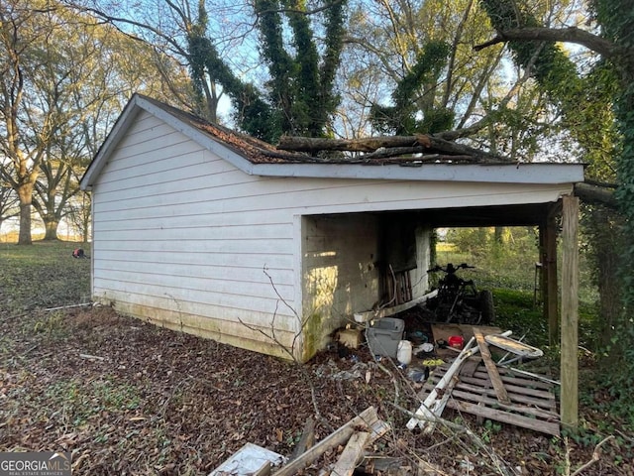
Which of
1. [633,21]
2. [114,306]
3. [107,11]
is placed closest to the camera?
[633,21]

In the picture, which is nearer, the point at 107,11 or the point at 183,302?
the point at 183,302

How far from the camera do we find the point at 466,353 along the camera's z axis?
3852 mm

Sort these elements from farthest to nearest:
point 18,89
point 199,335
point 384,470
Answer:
point 18,89
point 199,335
point 384,470

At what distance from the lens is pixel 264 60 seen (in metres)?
11.9

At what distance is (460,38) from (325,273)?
1073 cm

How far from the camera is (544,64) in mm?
6004

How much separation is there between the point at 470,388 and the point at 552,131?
5164 millimetres

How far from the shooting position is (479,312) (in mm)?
6375

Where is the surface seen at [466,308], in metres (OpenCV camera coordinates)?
(2.96, 1.40, 6.49)

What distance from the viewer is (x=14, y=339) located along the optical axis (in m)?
5.31

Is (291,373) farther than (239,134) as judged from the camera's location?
No

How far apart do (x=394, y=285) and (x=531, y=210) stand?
2.70m

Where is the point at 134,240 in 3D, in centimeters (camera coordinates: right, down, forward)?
(-368, 5, 658)

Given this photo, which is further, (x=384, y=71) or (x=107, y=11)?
(x=384, y=71)

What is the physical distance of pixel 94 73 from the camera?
15938mm

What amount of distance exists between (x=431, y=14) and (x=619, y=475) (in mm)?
14364

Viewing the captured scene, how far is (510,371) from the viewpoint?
3.56 metres

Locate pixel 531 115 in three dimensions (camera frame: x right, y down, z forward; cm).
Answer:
(436, -249, 666)

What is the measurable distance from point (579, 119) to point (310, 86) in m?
8.95

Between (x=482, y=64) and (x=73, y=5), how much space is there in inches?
564

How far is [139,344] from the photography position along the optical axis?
5227mm

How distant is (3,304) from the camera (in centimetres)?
704
